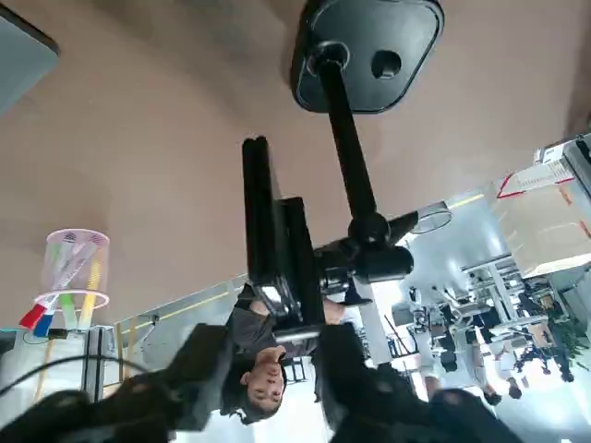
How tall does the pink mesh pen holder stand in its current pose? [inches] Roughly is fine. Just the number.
5

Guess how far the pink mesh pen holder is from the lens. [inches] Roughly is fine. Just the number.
19

